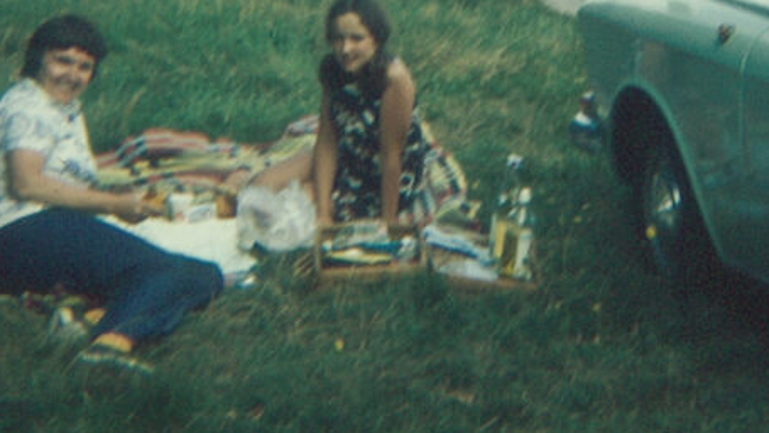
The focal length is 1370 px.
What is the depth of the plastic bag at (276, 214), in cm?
515.6
